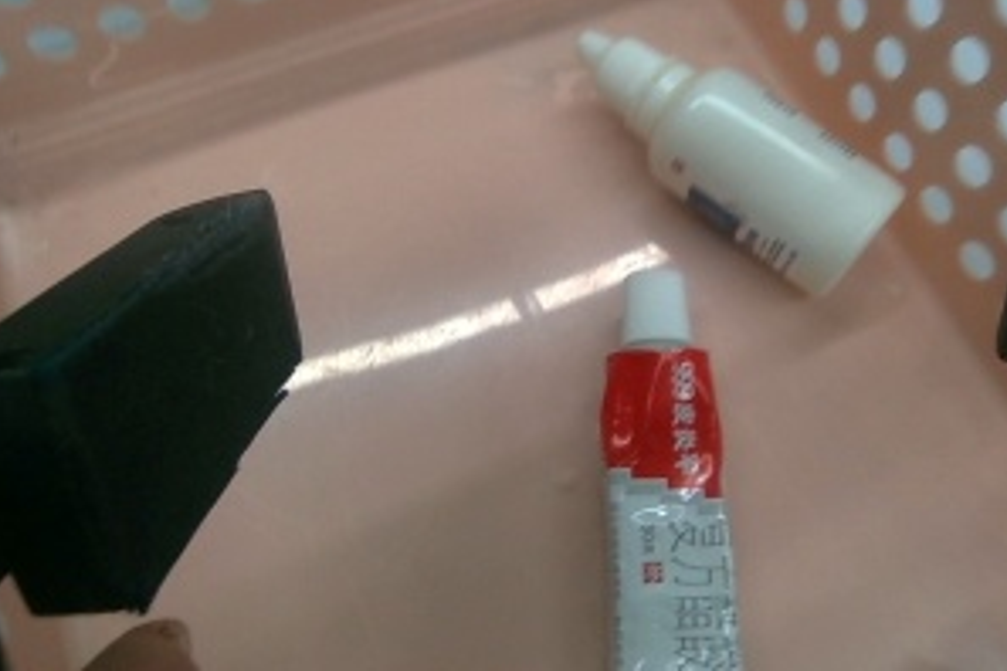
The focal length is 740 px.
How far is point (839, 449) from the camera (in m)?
0.160
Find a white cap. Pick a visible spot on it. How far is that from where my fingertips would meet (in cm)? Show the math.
Where the fingertips would meet: pixel (643, 233), depth ≈ 10.8 cm
White cap: pixel (656, 313), depth ≈ 15.1 cm
Ahead = object depth - fingertip depth = 15.1 - 10.8 = 4.3 cm
Right of the fingertips ≈ 0.4 cm
Down from the fingertips ≈ 1.4 cm
Total distance = sqrt(ahead^2 + right^2 + down^2) = sqrt(4.3^2 + 0.4^2 + 1.4^2) = 4.5 cm
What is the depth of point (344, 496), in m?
0.150
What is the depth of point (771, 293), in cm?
17.3
